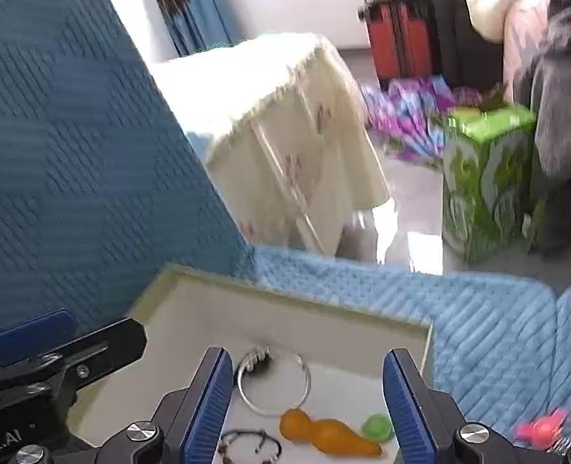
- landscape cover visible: N
- the surface at (183, 364)–the green bead seen at (378, 427) distance: 205 mm
- the cloth-covered table seen at (281, 114) or the surface at (330, 440) farther away: the cloth-covered table seen at (281, 114)
- pixel of the shallow white box: (179, 298)
- green carton (x, y): (487, 171)
